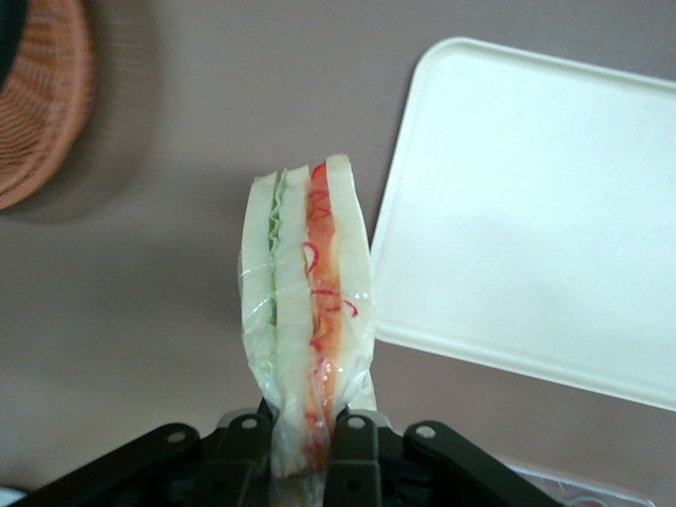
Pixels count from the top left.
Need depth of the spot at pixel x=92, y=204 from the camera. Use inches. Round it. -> 15 inches
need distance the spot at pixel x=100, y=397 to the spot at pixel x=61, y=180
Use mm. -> 245 millimetres
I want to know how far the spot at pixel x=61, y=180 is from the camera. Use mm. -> 388 millimetres
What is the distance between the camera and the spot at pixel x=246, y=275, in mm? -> 158 millimetres
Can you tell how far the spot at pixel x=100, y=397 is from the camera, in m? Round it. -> 0.46 metres
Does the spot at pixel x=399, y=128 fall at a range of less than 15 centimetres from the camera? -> No
